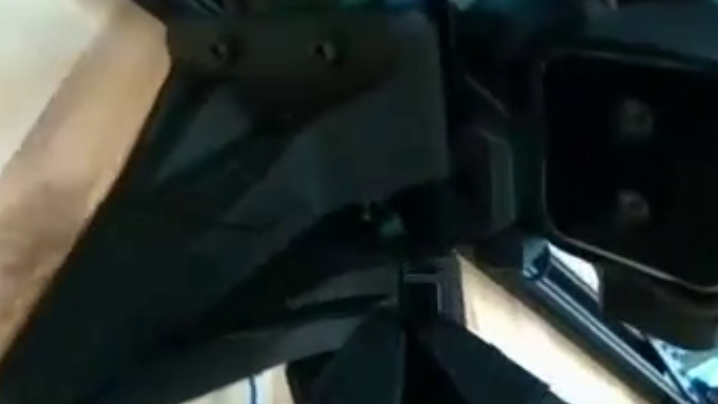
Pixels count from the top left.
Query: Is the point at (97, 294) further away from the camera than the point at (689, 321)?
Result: No.
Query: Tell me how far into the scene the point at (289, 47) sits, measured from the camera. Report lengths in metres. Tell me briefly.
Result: Approximately 0.116 meters.
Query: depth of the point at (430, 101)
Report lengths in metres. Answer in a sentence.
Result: That's 0.119 meters.
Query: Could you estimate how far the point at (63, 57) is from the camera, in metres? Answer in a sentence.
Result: It's 0.287 meters away.
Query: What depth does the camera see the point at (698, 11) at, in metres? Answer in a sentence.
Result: That's 0.125 meters.
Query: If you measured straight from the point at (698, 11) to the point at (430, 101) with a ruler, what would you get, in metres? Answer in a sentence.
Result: My estimate is 0.053 meters.
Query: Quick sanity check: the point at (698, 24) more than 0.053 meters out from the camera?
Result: Yes.
